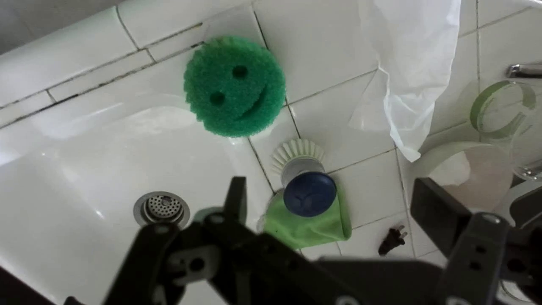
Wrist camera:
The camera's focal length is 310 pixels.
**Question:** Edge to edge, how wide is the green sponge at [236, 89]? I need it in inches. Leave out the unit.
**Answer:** 3.7

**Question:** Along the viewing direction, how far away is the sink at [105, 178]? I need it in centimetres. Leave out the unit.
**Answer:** 59.1

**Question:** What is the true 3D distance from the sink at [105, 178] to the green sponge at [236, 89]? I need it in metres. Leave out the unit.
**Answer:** 0.422

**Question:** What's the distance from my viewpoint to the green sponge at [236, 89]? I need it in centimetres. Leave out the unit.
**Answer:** 29.8

